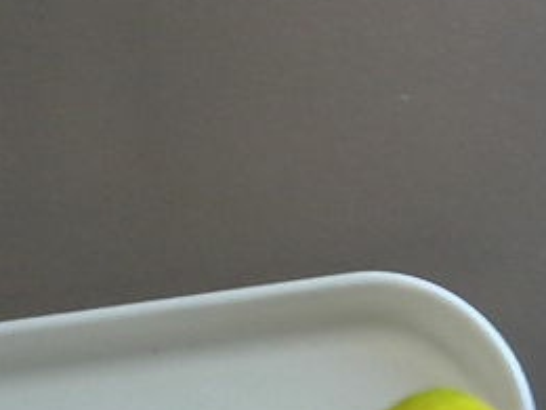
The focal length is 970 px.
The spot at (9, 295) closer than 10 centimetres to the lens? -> No
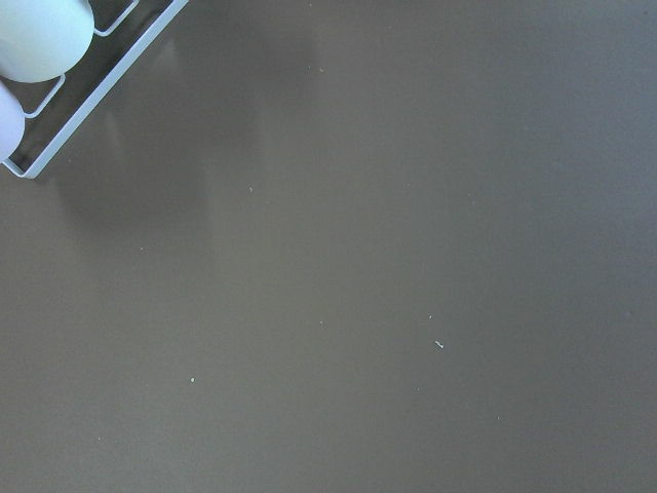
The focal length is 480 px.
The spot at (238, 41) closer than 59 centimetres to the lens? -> Yes
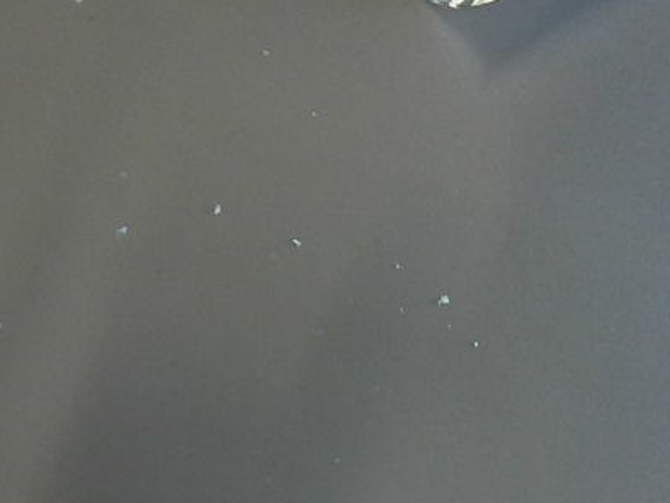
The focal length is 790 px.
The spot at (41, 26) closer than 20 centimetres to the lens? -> No
